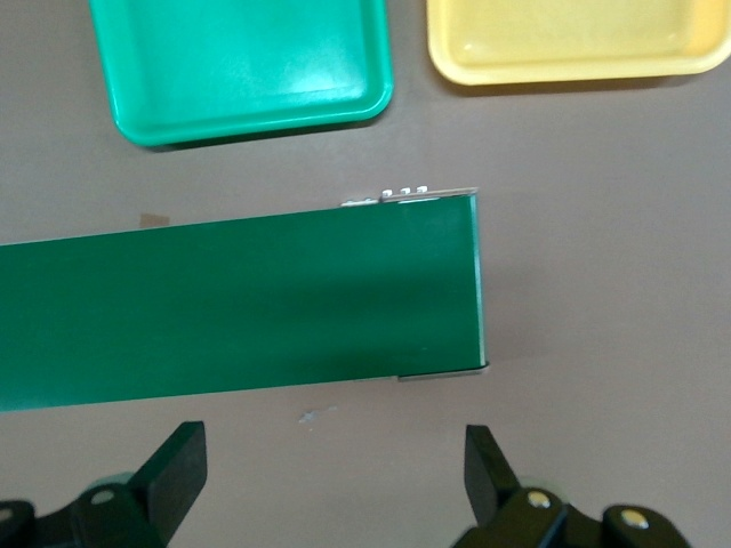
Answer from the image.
to reach the yellow tray located at (483,40) the gripper should move how much each direction in its frame
(Unit: inches) Number only. Positive means right and down and forward.
4.6, -9.6, 10.4
How far forward is the green tray located at (197,71), measured from the fingertips along where the gripper points? (Unit: inches) Number only.
10.7
Relative to the claw's center line in the wrist camera, how far up or down is the green tray located at (197,71)? (Unit: inches) Number only. Positive means down.
-8.7
Looking at the gripper, is the green tray located at (197,71) off to its left or its right?
left
